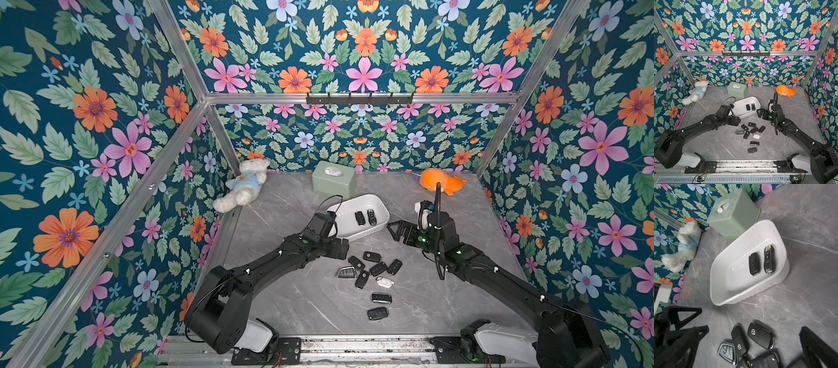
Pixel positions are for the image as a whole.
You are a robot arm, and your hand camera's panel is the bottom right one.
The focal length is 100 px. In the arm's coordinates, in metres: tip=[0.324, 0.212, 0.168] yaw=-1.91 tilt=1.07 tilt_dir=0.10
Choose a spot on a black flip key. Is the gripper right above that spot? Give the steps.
Black flip key: at (753, 263)
Going straight down, the gripper lands at: (795, 330)
Error right in the image ≈ -0.078 m
Error up in the image ≈ 0.160 m
Image right, in the arm's axes = (cos(yaw), sin(yaw)) = (cos(-1.91), sin(-1.91)) = (-0.333, -0.943)
Image up, in the arm's axes = (-sin(yaw), cos(yaw)) = (0.943, -0.333)
Move = error right × image right + error up × image up = -0.078 × (-0.333, -0.943) + 0.160 × (0.943, -0.333) = (0.177, 0.020) m
Goal = tip + move = (0.324, 0.212) + (0.177, 0.020) = (0.501, 0.232) m
Length of the move = √(0.177² + 0.020²) = 0.178 m
Lined up (within 0.02 m)? 0.178 ≥ 0.02, so no
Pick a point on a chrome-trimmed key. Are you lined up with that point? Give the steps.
Chrome-trimmed key: at (769, 258)
Going straight down, the gripper lands at: (795, 330)
Error right in the image ≈ -0.029 m
Error up in the image ≈ 0.158 m
Image right, in the arm's axes = (cos(yaw), sin(yaw)) = (cos(-1.91), sin(-1.91)) = (-0.333, -0.943)
Image up, in the arm's axes = (-sin(yaw), cos(yaw)) = (0.943, -0.333)
Move = error right × image right + error up × image up = -0.029 × (-0.333, -0.943) + 0.158 × (0.943, -0.333) = (0.159, -0.025) m
Goal = tip + move = (0.324, 0.212) + (0.159, -0.025) = (0.483, 0.187) m
Length of the move = √(0.159² + (-0.025)²) = 0.161 m
Lined up (within 0.02 m)? 0.161 ≥ 0.02, so no
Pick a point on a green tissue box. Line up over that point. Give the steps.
Green tissue box: at (735, 217)
Going straight down, the gripper lands at: (795, 330)
Error right in the image ≈ -0.098 m
Error up in the image ≈ 0.294 m
Image right, in the arm's axes = (cos(yaw), sin(yaw)) = (cos(-1.91), sin(-1.91)) = (-0.333, -0.943)
Image up, in the arm's axes = (-sin(yaw), cos(yaw)) = (0.943, -0.333)
Move = error right × image right + error up × image up = -0.098 × (-0.333, -0.943) + 0.294 × (0.943, -0.333) = (0.310, -0.005) m
Goal = tip + move = (0.324, 0.212) + (0.310, -0.005) = (0.634, 0.207) m
Length of the move = √(0.310² + (-0.005)²) = 0.310 m
Already lined up (within 0.02 m)? 0.310 ≥ 0.02, so no
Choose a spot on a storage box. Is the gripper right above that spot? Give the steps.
Storage box: at (732, 283)
Going straight down, the gripper lands at: (795, 330)
Error right in the image ≈ -0.181 m
Error up in the image ≈ 0.133 m
Image right, in the arm's axes = (cos(yaw), sin(yaw)) = (cos(-1.91), sin(-1.91)) = (-0.333, -0.943)
Image up, in the arm's axes = (-sin(yaw), cos(yaw)) = (0.943, -0.333)
Move = error right × image right + error up × image up = -0.181 × (-0.333, -0.943) + 0.133 × (0.943, -0.333) = (0.186, 0.126) m
Goal = tip + move = (0.324, 0.212) + (0.186, 0.126) = (0.510, 0.338) m
Length of the move = √(0.186² + 0.126²) = 0.225 m
Lined up (within 0.02 m)? 0.225 ≥ 0.02, so no
